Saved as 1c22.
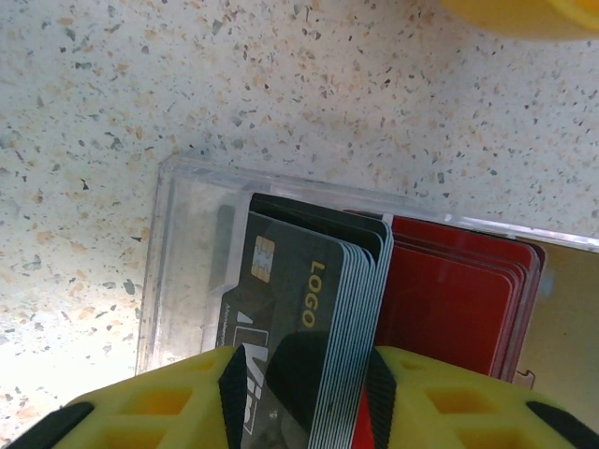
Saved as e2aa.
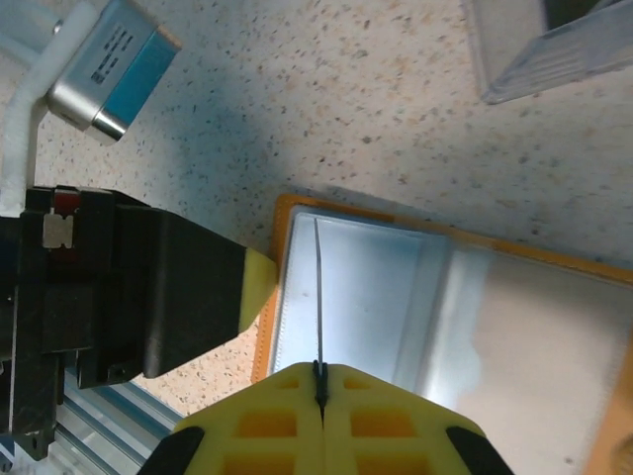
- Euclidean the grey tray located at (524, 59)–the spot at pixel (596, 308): 91 millimetres
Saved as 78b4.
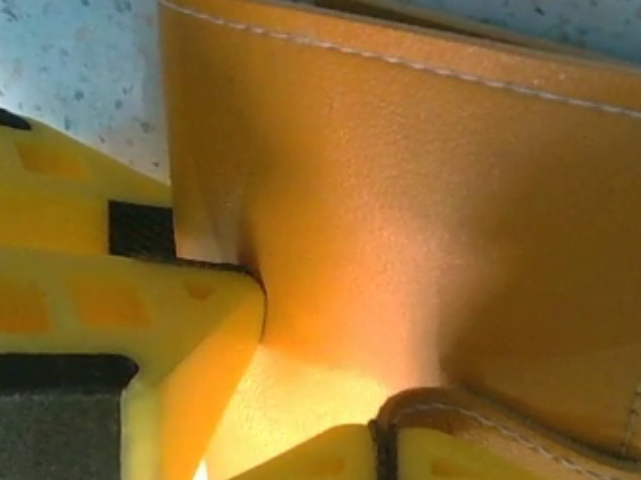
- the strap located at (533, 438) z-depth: 92 millimetres
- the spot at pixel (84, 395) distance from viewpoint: 80 millimetres
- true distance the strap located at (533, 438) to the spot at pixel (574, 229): 29 millimetres
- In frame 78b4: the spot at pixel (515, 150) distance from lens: 77 millimetres
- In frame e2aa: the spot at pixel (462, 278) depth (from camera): 146 millimetres
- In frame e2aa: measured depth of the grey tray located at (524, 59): 139 millimetres
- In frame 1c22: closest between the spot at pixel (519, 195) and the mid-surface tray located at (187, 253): The mid-surface tray located at (187, 253)
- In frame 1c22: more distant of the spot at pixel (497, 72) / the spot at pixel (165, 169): The spot at pixel (497, 72)
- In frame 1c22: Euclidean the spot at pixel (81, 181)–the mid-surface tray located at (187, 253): 38 millimetres
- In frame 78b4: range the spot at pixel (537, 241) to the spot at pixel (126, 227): 65 millimetres
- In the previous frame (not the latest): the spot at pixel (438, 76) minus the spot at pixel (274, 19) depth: -32 millimetres
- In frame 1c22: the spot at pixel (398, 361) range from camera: 79 millimetres
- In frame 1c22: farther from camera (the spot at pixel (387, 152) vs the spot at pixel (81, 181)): The spot at pixel (387, 152)
